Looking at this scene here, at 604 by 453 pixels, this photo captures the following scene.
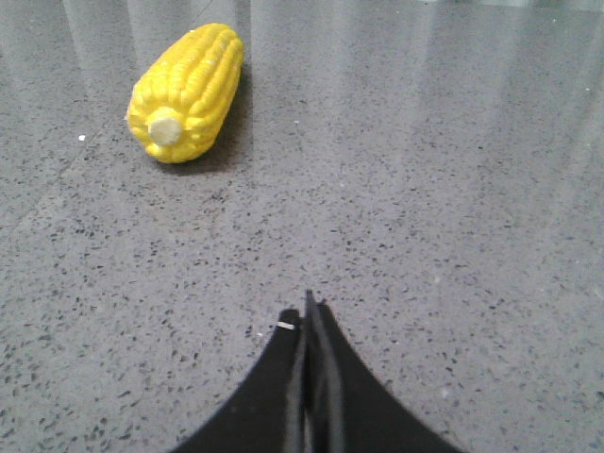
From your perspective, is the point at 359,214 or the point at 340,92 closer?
the point at 359,214

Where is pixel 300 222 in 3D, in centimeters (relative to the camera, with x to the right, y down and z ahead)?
(0.1, 0.3, 22.4)

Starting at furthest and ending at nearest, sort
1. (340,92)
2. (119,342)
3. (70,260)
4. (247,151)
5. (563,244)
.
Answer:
(340,92) → (247,151) → (563,244) → (70,260) → (119,342)

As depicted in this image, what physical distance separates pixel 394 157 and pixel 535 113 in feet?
0.444

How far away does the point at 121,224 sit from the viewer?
0.711ft

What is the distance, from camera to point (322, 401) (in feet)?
0.246

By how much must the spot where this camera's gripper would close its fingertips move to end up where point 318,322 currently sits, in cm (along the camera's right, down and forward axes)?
(0.1, -0.8, -1.4)

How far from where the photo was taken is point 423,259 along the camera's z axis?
206mm

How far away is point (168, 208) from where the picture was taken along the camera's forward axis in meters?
0.228

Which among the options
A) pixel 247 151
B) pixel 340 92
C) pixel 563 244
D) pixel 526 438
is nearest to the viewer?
pixel 526 438

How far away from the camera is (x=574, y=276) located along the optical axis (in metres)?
0.202

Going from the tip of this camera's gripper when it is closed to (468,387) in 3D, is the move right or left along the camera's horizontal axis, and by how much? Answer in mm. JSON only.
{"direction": "right", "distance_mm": 53}

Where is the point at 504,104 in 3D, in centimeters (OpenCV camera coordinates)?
(15.5, -8.4, 35.4)

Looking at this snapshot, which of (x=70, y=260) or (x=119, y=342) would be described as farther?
(x=70, y=260)

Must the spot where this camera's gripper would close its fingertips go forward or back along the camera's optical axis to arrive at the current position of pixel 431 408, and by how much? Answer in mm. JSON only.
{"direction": "forward", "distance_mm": 32}

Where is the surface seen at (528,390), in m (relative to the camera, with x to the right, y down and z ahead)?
(0.076, 0.058, 0.156)

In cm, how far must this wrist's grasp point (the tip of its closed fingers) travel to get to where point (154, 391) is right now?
6.4

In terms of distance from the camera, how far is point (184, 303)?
17.9 centimetres

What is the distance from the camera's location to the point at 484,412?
148mm

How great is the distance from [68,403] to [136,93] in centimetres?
15.1

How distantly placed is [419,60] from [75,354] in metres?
0.378

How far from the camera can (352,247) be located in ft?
0.691

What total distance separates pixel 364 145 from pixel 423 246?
0.319ft

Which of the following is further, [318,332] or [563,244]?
[563,244]

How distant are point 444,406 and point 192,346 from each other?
8.6 cm

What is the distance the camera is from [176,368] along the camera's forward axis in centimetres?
15.6

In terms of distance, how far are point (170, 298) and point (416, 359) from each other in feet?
0.310
